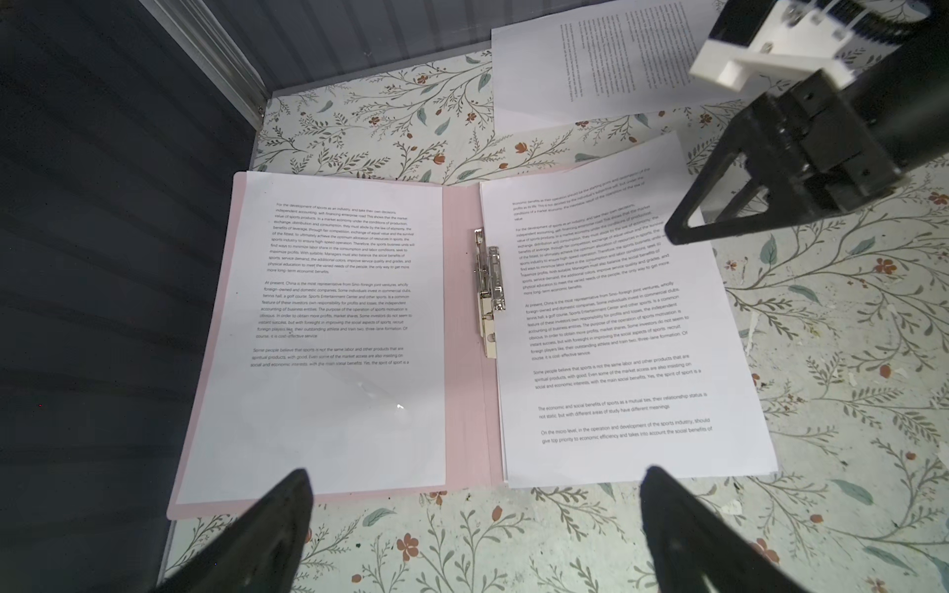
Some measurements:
(1) In the camera's view, which way, left or right, should the page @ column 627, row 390 be pushed to move it toward the gripper?
Solution: left
(2) If things can only be pushed leftward in the camera's view, which of the pale pink folder or the page should be pushed to widen the gap between them?
Solution: the pale pink folder
